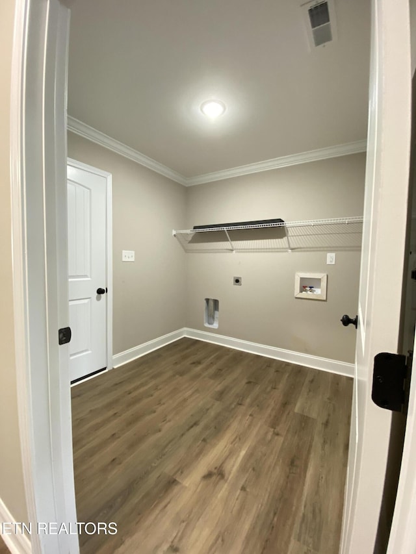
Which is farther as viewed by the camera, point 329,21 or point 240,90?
point 240,90

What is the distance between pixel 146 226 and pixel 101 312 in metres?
1.16

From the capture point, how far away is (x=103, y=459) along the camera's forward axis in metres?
1.39

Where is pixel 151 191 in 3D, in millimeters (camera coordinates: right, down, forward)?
(-728, -1103, 2910)

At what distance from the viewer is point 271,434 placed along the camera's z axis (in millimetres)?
1602

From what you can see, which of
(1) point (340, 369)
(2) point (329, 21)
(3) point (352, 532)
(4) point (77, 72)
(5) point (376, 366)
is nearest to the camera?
(5) point (376, 366)

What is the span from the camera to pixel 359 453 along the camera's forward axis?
490 millimetres

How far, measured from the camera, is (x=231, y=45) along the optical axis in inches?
51.6

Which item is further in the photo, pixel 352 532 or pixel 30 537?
pixel 30 537

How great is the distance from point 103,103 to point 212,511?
110 inches

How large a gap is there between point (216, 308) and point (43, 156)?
285 centimetres

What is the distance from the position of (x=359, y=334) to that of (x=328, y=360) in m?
1.97

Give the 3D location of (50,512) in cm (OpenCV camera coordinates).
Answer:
(-56, 84, 80)

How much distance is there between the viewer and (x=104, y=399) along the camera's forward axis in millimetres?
1969

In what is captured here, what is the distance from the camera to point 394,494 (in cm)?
44

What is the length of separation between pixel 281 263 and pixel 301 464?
194 centimetres

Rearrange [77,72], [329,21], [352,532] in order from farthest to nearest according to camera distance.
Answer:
[77,72] > [329,21] > [352,532]

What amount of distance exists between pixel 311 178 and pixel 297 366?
2.18 m

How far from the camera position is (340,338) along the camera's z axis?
2.45 metres

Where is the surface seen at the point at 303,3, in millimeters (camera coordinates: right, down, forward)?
(465, -1327, 1090)

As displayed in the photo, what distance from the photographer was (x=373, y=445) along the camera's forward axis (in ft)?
1.34

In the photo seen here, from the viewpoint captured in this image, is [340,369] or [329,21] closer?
[329,21]

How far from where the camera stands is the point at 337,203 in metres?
2.42
